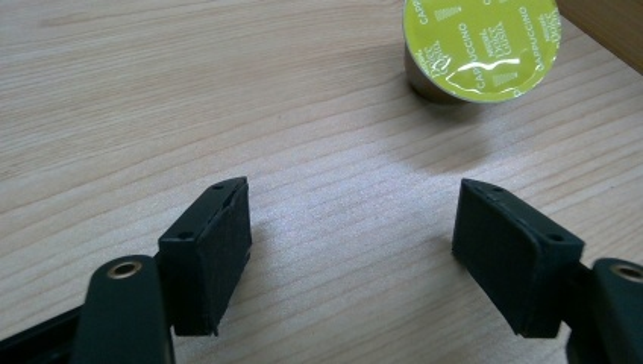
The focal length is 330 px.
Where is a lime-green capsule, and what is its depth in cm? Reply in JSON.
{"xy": [479, 46], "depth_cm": 10.8}
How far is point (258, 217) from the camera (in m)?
0.11
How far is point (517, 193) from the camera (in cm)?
11.7
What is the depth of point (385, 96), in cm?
14.0
